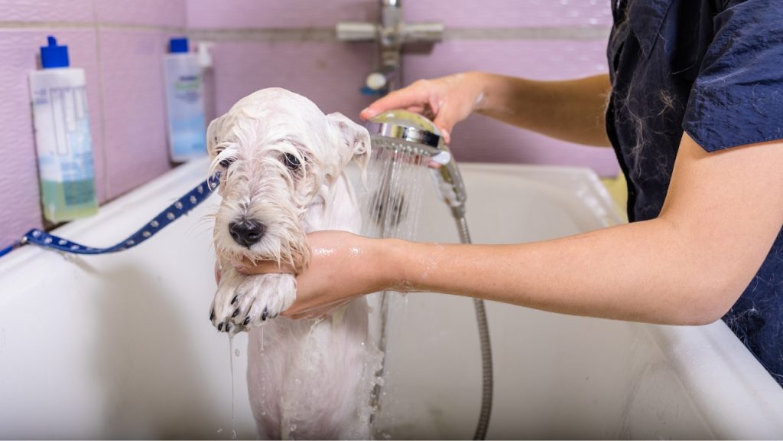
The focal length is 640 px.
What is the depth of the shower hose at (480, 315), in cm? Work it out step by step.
Opposite edges: (465, 219), (482, 440)
Real size ≈ 37.7 cm
Apparent size = √((482 − 465)² + (440 − 219)²) = 222 px
Distance = focal length × real size ÷ apparent size = 640 × 37.7 ÷ 222 = 108.7 cm
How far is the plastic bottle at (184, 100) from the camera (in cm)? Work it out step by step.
Opposite edges: (180, 37), (187, 161)
Real size ≈ 27.2 cm
Apparent size = √((187 − 180)² + (161 − 37)²) = 124 px
Distance = focal length × real size ÷ apparent size = 640 × 27.2 ÷ 124 = 140.4 cm
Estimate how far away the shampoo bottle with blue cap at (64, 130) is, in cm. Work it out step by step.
Opposite edges: (51, 35), (71, 221)
Real size ≈ 29.1 cm
Apparent size = √((71 − 51)² + (221 − 35)²) = 187 px
Distance = focal length × real size ÷ apparent size = 640 × 29.1 ÷ 187 = 99.6 cm
